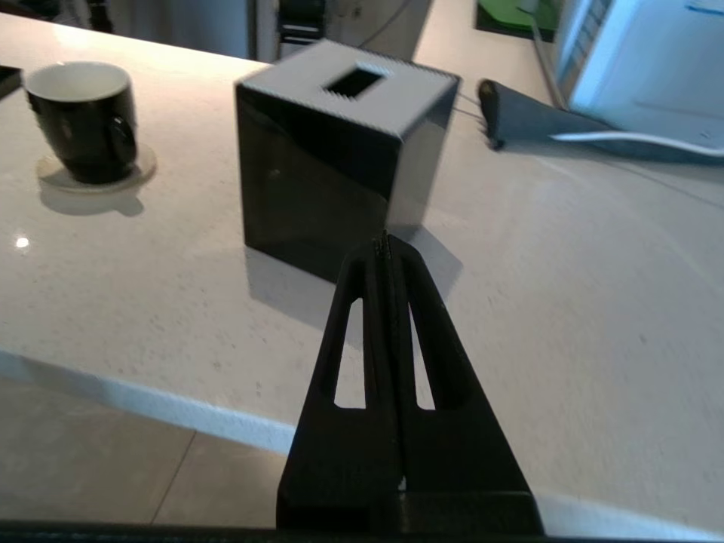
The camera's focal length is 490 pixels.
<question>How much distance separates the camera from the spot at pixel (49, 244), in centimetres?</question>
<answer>Around 41.4 centimetres.</answer>
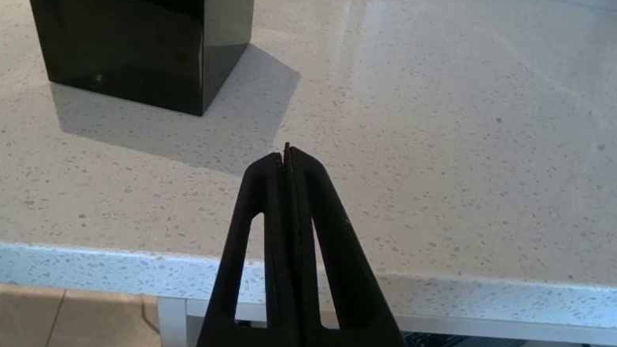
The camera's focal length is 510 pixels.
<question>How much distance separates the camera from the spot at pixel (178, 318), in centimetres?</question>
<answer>Around 31.4 centimetres.</answer>
